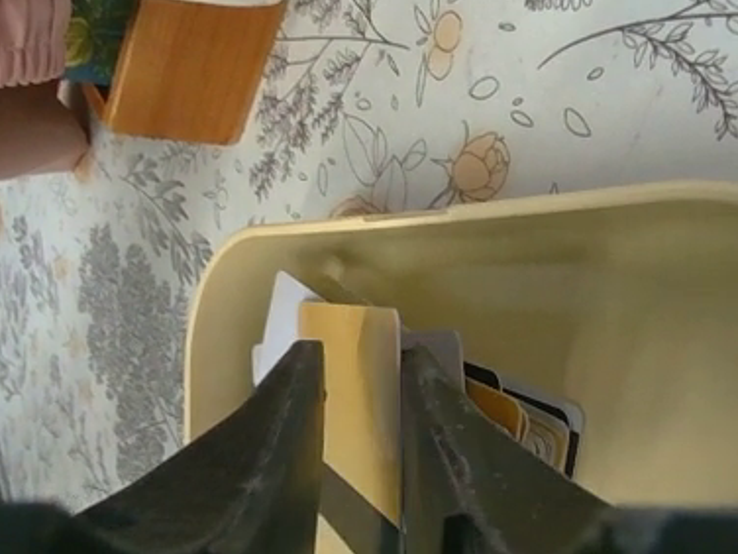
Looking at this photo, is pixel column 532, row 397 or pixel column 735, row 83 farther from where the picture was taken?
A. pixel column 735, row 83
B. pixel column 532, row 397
B
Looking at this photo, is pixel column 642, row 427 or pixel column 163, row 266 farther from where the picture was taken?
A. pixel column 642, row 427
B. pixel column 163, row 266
B
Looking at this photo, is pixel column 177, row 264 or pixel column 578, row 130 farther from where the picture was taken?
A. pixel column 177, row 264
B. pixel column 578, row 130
A
